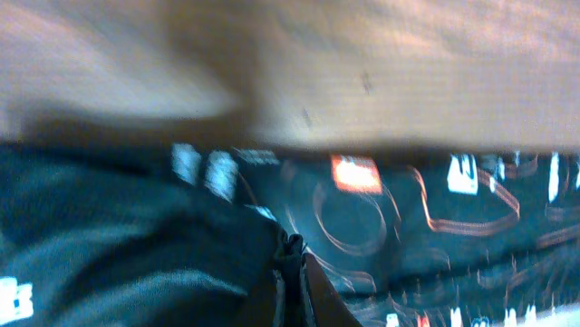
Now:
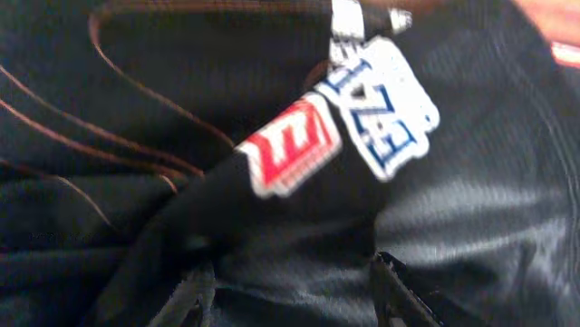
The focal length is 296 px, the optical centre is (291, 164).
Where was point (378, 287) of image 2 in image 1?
on the gripper
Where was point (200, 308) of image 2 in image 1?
on the gripper
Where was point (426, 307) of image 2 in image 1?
on the gripper
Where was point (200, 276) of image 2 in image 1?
on the gripper
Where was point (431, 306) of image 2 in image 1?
on the gripper
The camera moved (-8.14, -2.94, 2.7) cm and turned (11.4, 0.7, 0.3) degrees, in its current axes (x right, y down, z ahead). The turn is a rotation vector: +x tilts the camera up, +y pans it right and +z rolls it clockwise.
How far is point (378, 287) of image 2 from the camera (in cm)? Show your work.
Same point in image 1: it moves with the camera, so can't triangulate
Depth by eye ≈ 8.9 cm
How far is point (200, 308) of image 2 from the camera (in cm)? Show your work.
Same point in image 1: it moves with the camera, so can't triangulate
Depth by eye ≈ 8.5 cm
